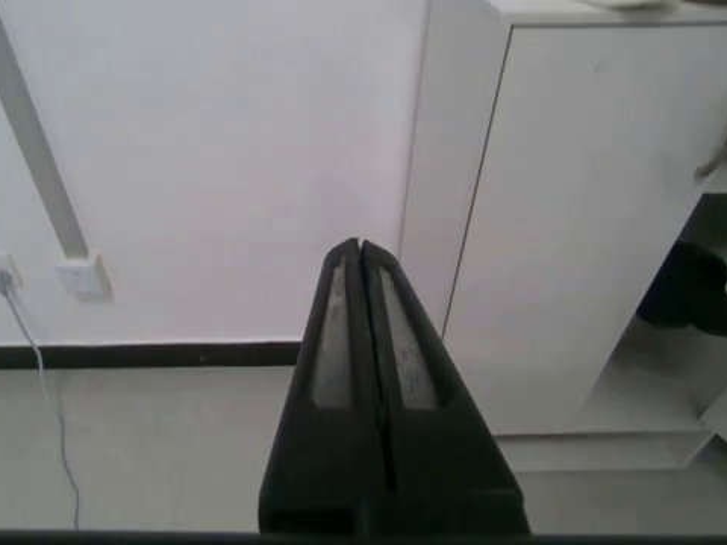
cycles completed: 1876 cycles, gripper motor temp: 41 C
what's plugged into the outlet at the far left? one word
Cable
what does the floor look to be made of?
Smooth tile or similar
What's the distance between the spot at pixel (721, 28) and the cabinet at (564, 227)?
Around 194 millimetres.
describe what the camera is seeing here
A closed black gripper points toward a white wall with a dark baseboard, with a white cabinet on the right and an outlet with a cable on the left.
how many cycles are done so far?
1876 cycles
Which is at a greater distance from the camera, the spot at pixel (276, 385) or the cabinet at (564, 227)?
The spot at pixel (276, 385).
